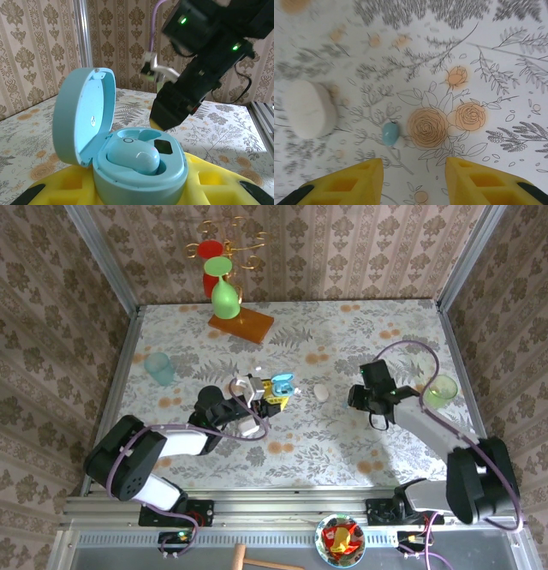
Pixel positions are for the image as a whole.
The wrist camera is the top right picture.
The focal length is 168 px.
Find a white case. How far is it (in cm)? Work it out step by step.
Position in the image: (308, 108)
Edges: (297, 80), (321, 136)
Apparent span = sqrt((321 - 297)^2 + (136 - 80)^2) = 61 px
Actual span ≈ 5.9 cm
Distance = focal length * actual span / apparent span = 168 * 5.9 / 61 = 16.2 cm
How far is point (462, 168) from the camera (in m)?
0.075
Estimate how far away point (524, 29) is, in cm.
15.1
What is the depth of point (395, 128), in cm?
15.6
